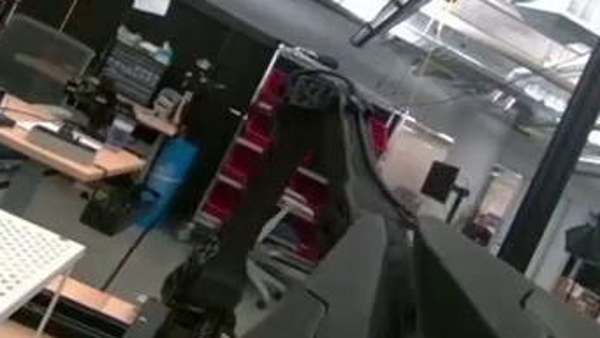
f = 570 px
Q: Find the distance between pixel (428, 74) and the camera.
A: About 14.8 feet.
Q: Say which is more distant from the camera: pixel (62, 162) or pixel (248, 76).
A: Pixel (248, 76).
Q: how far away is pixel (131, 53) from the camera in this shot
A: About 11.9 feet.
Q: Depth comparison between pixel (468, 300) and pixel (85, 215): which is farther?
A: Pixel (85, 215).
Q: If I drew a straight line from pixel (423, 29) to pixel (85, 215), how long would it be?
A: About 9.3 feet.
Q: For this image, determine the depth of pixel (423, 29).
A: About 14.6 feet.
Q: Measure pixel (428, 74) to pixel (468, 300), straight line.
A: About 15.2 feet.
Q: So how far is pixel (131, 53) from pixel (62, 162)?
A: About 6.3 feet.
